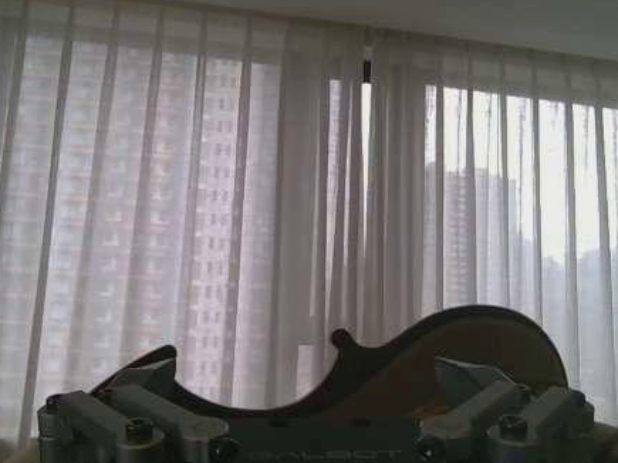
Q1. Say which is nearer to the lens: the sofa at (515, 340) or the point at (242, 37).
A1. the sofa at (515, 340)

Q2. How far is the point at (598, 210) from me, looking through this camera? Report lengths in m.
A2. 2.708 meters

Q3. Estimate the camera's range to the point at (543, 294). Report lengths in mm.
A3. 2581 millimeters

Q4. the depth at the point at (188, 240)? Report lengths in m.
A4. 2.255 meters

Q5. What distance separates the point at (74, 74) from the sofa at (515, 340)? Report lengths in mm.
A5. 1954 millimeters

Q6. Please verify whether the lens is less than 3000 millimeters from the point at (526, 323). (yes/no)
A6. yes

